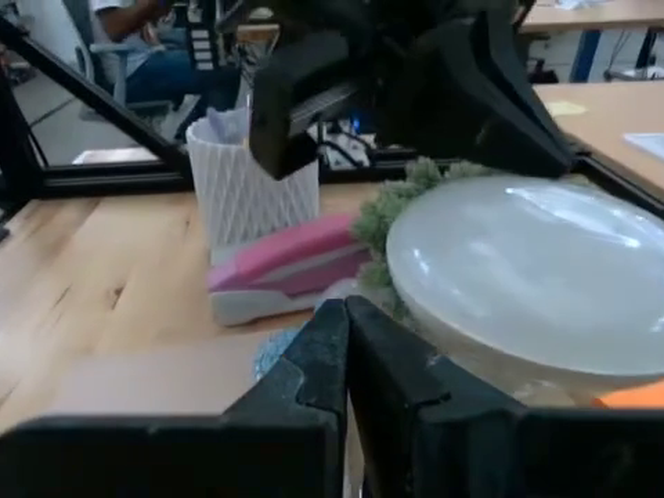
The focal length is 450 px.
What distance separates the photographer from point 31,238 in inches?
18.53

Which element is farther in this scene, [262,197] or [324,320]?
[262,197]

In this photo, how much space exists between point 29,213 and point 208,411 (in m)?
0.40

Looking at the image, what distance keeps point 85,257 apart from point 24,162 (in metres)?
0.20

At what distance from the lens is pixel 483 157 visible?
202 millimetres

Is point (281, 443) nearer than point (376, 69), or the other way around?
point (281, 443)

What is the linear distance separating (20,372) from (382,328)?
1.091ft

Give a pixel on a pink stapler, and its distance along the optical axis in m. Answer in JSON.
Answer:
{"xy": [282, 263], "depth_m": 0.339}

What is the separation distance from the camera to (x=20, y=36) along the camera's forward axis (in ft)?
1.52

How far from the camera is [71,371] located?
31.1cm

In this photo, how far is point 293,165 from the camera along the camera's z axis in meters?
0.19

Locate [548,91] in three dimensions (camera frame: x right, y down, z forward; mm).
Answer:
(450, -327, 958)

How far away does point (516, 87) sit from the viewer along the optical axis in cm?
19.8

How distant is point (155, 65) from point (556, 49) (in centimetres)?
261.8

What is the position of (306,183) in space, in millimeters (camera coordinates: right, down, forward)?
(-23, -59, 401)

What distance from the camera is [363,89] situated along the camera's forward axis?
19.2 centimetres

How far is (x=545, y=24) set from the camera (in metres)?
1.77

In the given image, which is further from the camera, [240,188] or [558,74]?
[558,74]
